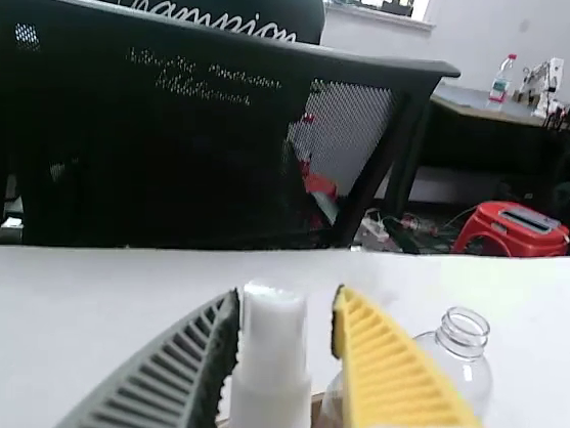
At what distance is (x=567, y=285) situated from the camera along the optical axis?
18.94 inches

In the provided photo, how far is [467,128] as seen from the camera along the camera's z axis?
2.10 meters

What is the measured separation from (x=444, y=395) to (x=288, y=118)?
43.2 cm

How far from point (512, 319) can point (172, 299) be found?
0.938ft

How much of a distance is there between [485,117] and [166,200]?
150.1 cm

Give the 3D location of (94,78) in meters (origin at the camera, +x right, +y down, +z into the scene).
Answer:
(-0.181, -0.129, 0.435)

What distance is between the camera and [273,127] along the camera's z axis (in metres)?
0.50

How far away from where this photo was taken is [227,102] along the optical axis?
0.47 m

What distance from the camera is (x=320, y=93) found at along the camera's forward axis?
474mm

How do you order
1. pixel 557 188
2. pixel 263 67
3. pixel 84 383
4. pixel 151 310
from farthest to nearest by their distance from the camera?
pixel 557 188, pixel 263 67, pixel 151 310, pixel 84 383

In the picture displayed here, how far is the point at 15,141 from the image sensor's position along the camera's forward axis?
1.624ft

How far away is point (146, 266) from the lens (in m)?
0.37

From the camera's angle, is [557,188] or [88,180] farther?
[557,188]

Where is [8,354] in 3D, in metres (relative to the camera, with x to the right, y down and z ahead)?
(-0.161, 0.082, 0.269)

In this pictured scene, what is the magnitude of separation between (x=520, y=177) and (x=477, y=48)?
637 mm

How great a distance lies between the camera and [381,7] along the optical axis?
79.99 inches

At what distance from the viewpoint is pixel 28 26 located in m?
0.39

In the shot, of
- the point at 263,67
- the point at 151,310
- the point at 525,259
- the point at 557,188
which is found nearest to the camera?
the point at 151,310

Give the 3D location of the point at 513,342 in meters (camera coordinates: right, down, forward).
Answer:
(0.181, 0.102, 0.374)

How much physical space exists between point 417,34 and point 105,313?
204.8 centimetres

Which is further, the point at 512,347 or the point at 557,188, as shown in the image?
the point at 557,188

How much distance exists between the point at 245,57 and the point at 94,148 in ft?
0.68

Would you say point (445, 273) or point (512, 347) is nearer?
point (512, 347)
